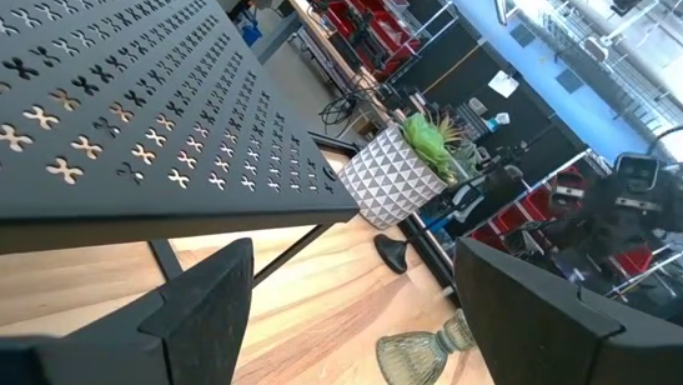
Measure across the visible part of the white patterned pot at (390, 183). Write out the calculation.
True span: about 12.5 cm
Edge pixels: (363, 150), (414, 212)
Span in the image = sqrt((414 - 363)^2 + (212 - 150)^2) = 80 px
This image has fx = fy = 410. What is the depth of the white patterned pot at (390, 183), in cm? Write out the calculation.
Depth = focal length * true span / span in the image = 410 * 12.5 / 80 = 64.1 cm
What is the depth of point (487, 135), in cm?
448.7
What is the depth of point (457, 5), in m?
4.619
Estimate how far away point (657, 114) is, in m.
3.754
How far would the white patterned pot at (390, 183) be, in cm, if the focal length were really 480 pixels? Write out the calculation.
Depth = focal length * true span / span in the image = 480 * 12.5 / 80 = 75.0 cm
